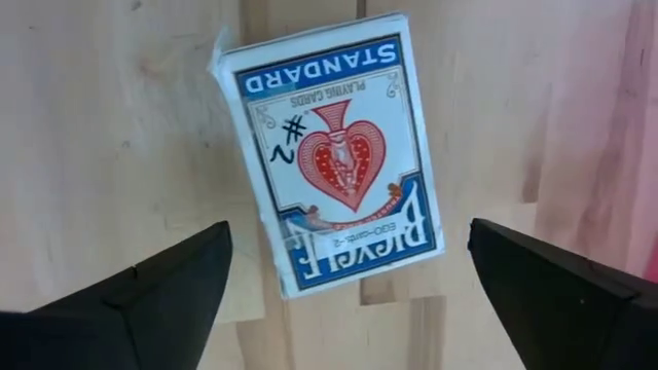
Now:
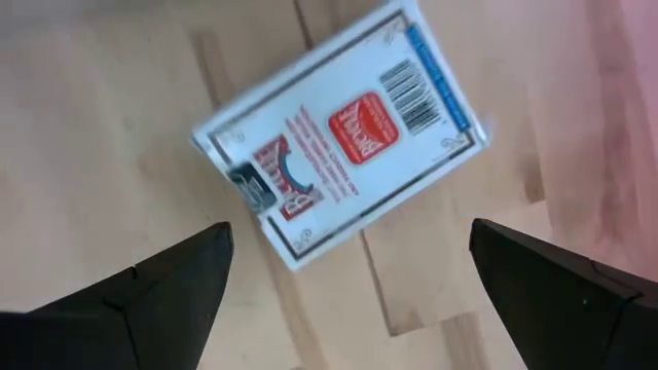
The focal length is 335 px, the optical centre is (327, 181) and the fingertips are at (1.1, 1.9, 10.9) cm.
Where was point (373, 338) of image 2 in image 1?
[342, 305]
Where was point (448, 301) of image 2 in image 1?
[424, 283]
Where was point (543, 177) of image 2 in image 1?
[541, 179]
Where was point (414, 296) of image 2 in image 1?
[394, 270]
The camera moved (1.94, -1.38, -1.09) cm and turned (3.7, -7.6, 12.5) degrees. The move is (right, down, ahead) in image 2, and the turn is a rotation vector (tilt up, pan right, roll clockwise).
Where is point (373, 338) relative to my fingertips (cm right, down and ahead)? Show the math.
In image 1: (342, 305)
Lens distortion: small
Without the rotation = (342, 305) rotated by (-3.7, 7.6, -12.5) degrees = (418, 321)
Shift in x = 418 - 373 = 45 px
Pixels from centre = 418 - 327 = 91 px
Depth = (focal length * move right - pixels from centre * move ahead) / shift = (335 * 1.94 - 91 * (-1.09)) / 45 = (649.9 - (-99.19)) / 45 = 749.09 / 45 = 16.6 cm
Right of the camera = (x - centre x) * depth / focal length = (373 - 327) * 16.6 / 335 = 2.3 cm
Down from the camera = (y - centre y) * depth / focal length = (338 - 181) * 16.6 / 335 = 7.8 cm
From the fingertips = (right, down, depth) - fingertips = (2.3, 7.8, 16.6) - (1.1, 1.9, 10.9) = (1.2, 5.9, 5.7) cm
Between the fingers? no
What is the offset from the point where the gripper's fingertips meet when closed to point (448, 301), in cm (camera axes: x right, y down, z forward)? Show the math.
In image 1: (424, 283)
Lens distortion: small
Without the rotation = (424, 283) rotated by (-3.7, 7.6, -12.5) degrees = (501, 283)
Shift in x = 501 - 448 = 53 px
Pixels from centre = 501 - 327 = 174 px
Depth = (focal length * move right - pixels from centre * move ahead) / shift = (335 * 1.94 - 174 * (-1.09)) / 53 = (649.9 - (-189.66)) / 53 = 839.56 / 53 = 15.8 cm
Right of the camera = (x - centre x) * depth / focal length = (448 - 327) * 15.8 / 335 = 5.7 cm
Down from the camera = (y - centre y) * depth / focal length = (301 - 181) * 15.8 / 335 = 5.7 cm
From the fingertips = (right, down, depth) - fingertips = (5.7, 5.7, 15.8) - (1.1, 1.9, 10.9) = (4.6, 3.8, 4.9) cm
Between the fingers? no
